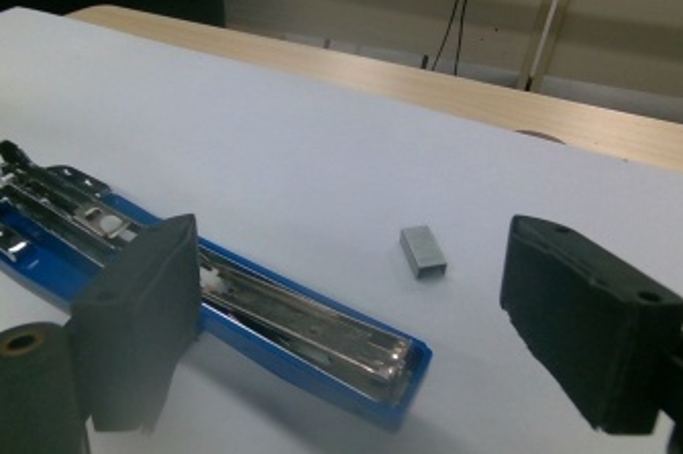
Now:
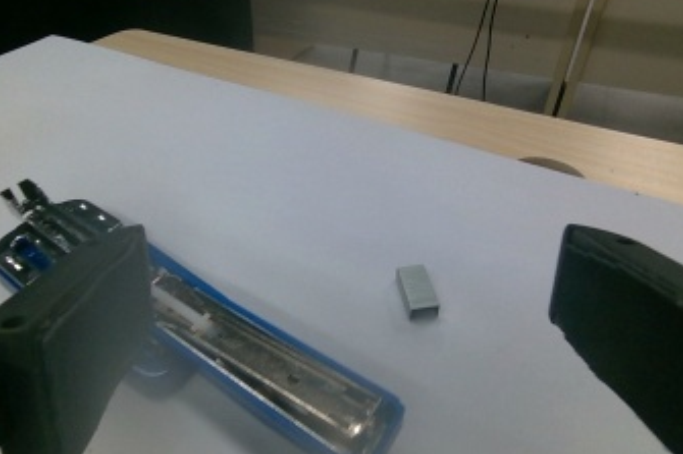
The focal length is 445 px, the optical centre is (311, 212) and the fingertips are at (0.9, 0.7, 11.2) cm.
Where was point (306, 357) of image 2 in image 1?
[327, 308]
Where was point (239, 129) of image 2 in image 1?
[226, 98]
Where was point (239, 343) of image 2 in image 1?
[252, 296]
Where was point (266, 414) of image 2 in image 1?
[289, 366]
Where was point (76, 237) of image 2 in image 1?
[65, 200]
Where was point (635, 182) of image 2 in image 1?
[620, 152]
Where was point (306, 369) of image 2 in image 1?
[327, 319]
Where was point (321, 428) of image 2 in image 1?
[349, 375]
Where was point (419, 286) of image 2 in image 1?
[425, 246]
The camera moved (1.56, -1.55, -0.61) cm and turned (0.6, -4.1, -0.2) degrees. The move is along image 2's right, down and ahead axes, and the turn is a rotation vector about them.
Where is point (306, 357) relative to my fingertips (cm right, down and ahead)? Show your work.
In image 1: (327, 308)
Lens distortion: small
With the camera's turn undone = (327, 308) rotated by (-0.6, 4.1, 0.2) degrees = (359, 314)
Shift in x = 359 − 306 = 53 px
Pixels from centre = 359 − 311 = 48 px
Depth = (focal length × move right − pixels from centre × move ahead) / shift = (445 × 1.56 − 48 × (-0.61)) / 53 = (694.2 − (-29.28)) / 53 = 723.48 / 53 = 13.7 cm
Right of the camera = (x − centre x) × depth / focal length = (306 − 311) × 13.7 / 445 = -0.2 cm
Down from the camera = (y − centre y) × depth / focal length = (357 − 212) × 13.7 / 445 = 4.5 cm
From the fingertips = (right, down, depth) − fingertips = (-0.2, 4.5, 13.7) − (0.9, 0.7, 11.2) = (-1.1, 3.8, 2.5) cm
Would the fingertips close on that exact spot? no
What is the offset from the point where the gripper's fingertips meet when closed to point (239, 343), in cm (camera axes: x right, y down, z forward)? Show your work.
In image 1: (252, 296)
Lens distortion: small
With the camera's turn undone = (252, 296) rotated by (-0.6, 4.1, 0.2) degrees = (284, 300)
Shift in x = 284 − 239 = 45 px
Pixels from centre = 284 − 311 = -27 px
Depth = (focal length × move right − pixels from centre × move ahead) / shift = (445 × 1.56 − (-27) × (-0.61)) / 45 = (694.2 − 16.47) / 45 = 677.73 / 45 = 15.1 cm
Right of the camera = (x − centre x) × depth / focal length = (239 − 311) × 15.1 / 445 = -2.4 cm
Down from the camera = (y − centre y) × depth / focal length = (343 − 212) × 15.1 / 445 = 4.4 cm
From the fingertips = (right, down, depth) − fingertips = (-2.4, 4.4, 15.1) − (0.9, 0.7, 11.2) = (-3.3, 3.7, 3.9) cm
Would the fingertips close on that exact spot? no
